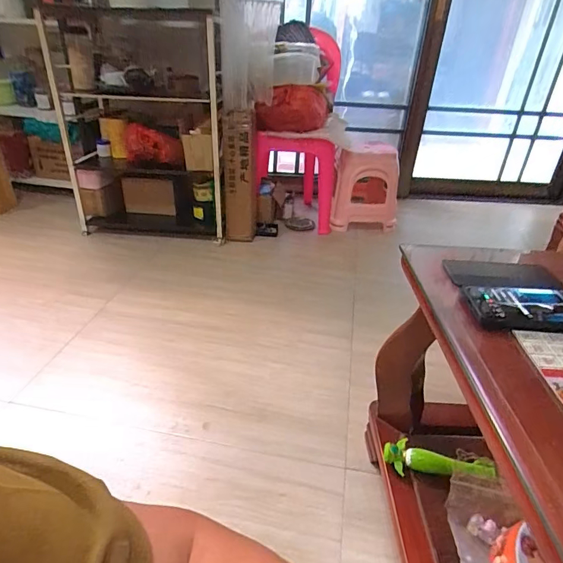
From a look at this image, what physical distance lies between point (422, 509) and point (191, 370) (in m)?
0.648

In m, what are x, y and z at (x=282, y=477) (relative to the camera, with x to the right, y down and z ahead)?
(0.003, 0.407, 0.852)

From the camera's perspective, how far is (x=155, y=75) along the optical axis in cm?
164.9

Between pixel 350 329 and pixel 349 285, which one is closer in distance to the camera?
pixel 350 329

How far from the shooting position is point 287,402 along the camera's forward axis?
1029 mm

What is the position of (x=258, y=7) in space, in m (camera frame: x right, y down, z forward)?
(-0.100, -1.163, 1.739)

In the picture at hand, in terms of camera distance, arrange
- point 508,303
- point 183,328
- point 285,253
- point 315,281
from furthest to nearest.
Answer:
point 285,253
point 315,281
point 183,328
point 508,303

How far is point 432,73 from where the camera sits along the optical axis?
7.650 ft

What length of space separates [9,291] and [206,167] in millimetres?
835

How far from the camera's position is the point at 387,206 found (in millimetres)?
2034

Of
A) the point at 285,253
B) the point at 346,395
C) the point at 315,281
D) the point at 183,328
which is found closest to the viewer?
the point at 346,395

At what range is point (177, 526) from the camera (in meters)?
0.236

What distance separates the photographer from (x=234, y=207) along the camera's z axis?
5.749 feet

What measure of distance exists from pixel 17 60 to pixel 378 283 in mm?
2003

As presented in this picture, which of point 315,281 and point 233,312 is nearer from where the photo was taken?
point 233,312

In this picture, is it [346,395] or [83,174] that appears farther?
[83,174]

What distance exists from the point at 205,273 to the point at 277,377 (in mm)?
599

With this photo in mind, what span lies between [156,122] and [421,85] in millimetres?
1708

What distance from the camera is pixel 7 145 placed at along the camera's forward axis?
83.93 inches

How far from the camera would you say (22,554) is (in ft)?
0.550

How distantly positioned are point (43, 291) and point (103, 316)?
0.291m

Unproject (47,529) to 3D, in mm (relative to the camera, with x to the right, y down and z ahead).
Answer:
(-102, 109, 179)

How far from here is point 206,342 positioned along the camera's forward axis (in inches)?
48.03
